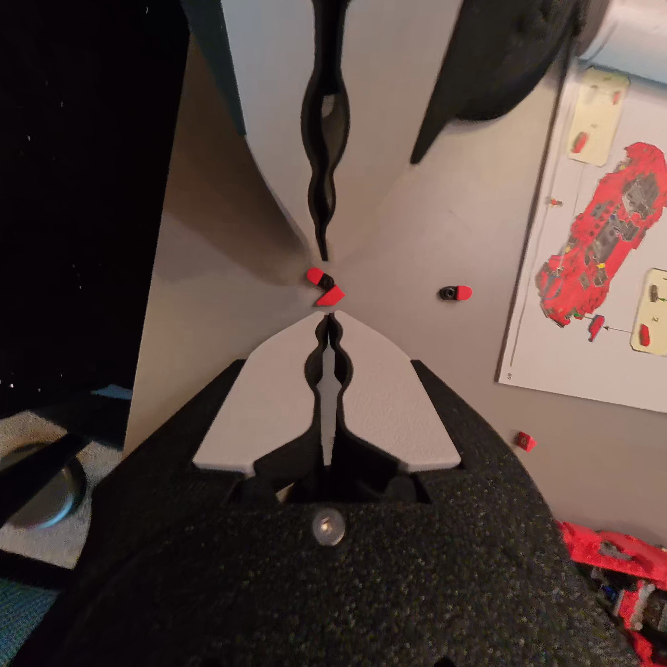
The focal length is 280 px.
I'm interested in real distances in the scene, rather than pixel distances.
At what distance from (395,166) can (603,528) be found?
0.245m

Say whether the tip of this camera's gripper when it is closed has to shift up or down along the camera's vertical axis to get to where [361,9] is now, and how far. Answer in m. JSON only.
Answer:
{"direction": "up", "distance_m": 0.070}

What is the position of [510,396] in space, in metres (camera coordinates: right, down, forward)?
(0.105, 0.038, 0.166)

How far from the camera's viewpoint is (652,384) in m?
0.171

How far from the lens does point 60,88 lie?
0.478 feet

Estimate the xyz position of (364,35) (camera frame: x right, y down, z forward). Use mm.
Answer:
(8, -75, 70)

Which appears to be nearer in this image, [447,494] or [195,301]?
[447,494]

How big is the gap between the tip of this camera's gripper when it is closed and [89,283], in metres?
0.155

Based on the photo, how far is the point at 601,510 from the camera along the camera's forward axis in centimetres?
17.4

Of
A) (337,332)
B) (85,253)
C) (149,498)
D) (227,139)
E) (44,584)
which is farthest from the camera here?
(44,584)

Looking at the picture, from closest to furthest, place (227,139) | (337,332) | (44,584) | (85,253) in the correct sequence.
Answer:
(337,332) < (227,139) < (85,253) < (44,584)

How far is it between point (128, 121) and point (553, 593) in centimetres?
24.2

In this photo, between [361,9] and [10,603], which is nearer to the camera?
[361,9]

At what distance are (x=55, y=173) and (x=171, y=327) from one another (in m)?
0.104

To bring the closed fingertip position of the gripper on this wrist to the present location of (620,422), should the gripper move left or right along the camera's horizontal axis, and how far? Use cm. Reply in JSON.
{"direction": "right", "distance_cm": 17.8}

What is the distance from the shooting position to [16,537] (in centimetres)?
82.2

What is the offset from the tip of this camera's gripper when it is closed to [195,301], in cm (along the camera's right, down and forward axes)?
(-7.2, -0.8, 0.5)

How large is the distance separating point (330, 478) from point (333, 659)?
0.130m

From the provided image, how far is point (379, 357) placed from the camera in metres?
0.097

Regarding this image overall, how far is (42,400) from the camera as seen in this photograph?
22.3 cm

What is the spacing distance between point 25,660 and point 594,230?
0.254m

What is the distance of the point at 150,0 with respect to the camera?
146 millimetres

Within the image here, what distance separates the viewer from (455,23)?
6.5 centimetres

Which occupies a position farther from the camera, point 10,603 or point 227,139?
point 10,603

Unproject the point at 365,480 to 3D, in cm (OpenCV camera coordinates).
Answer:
(0.8, 3.8, 7.3)

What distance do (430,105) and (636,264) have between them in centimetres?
17.9

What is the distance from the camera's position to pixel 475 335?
0.534 feet
